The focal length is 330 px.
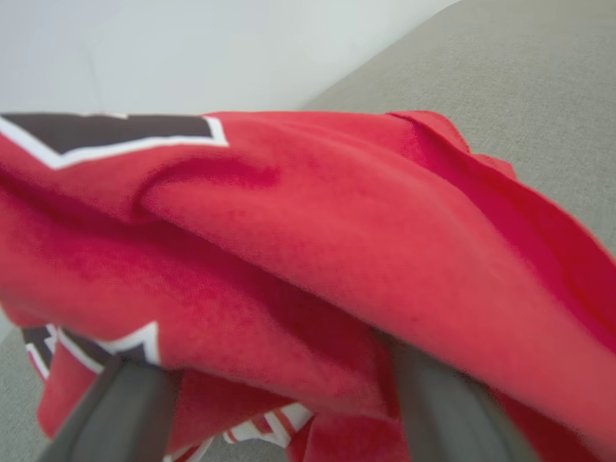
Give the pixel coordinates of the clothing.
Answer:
(277, 247)

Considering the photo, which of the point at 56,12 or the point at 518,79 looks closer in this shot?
the point at 56,12

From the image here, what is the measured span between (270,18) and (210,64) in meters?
0.10

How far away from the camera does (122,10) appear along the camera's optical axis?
0.29 metres

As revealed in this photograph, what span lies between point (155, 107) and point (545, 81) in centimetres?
39.2

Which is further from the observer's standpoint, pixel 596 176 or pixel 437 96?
pixel 437 96

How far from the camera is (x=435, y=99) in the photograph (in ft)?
1.17

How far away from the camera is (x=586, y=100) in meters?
0.31

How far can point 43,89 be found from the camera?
267 mm

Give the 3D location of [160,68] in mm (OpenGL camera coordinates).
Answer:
(-153, 169, -336)

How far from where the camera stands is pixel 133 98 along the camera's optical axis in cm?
32.7

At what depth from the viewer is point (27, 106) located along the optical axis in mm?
261

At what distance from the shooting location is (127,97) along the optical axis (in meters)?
0.32

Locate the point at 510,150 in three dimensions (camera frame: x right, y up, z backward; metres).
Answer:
(0.154, 0.062, -0.275)

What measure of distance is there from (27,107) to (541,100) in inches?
17.84

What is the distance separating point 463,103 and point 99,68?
34.4 centimetres

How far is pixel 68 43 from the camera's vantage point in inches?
10.54
